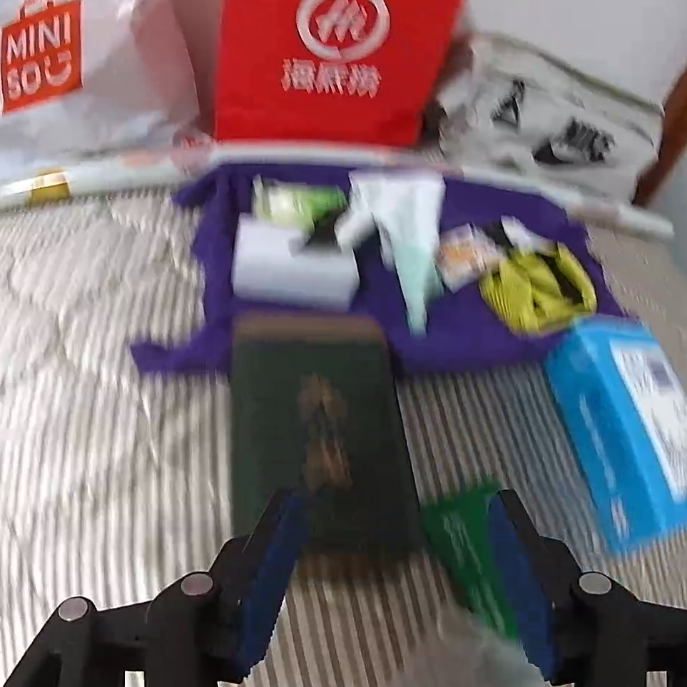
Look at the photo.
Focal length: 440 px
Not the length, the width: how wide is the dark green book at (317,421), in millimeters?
~75 mm.
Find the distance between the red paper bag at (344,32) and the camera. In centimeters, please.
~30.9 cm.
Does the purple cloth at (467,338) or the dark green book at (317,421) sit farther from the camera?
The purple cloth.
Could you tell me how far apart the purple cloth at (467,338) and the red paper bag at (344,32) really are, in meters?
~0.318 m.
